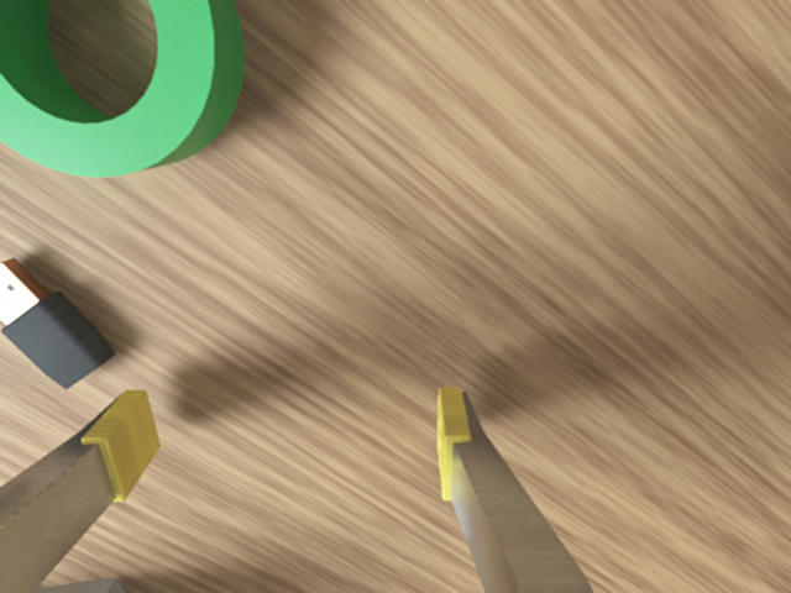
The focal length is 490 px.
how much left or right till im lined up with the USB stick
Left by 2.3 inches
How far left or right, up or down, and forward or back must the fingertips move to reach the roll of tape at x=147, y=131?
Left by 0.8 inches, up by 2.9 inches, back by 0.3 inches
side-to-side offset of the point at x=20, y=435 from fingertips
Left by 3.2 inches
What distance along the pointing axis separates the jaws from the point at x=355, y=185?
0.4 inches
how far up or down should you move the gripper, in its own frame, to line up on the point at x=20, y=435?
Down by 0.5 inches
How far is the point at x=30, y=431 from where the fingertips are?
3.1 inches
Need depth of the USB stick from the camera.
4.7 inches
